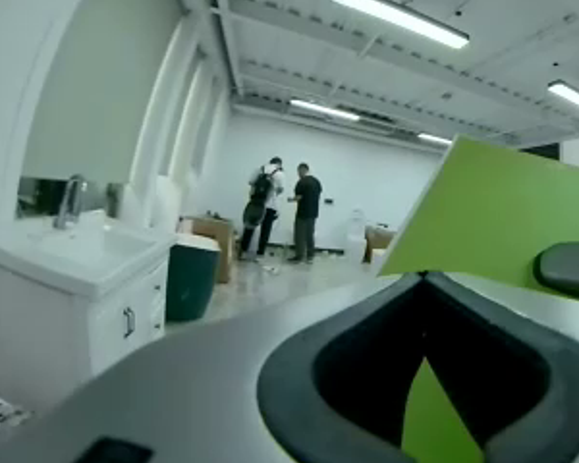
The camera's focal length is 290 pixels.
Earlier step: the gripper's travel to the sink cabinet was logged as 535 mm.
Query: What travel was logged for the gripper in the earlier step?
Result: The logged travel was 535 mm.
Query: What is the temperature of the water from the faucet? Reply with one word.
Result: Unknown
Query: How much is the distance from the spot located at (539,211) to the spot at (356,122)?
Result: approximately 4.94 metres
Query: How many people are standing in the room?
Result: There are two people standing in the room.
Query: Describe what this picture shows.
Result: A large white room with a sink cabinet and a dark green bin on the left, people standing near the far wall, and a grey and bright green object with a black gripper close to the camera.
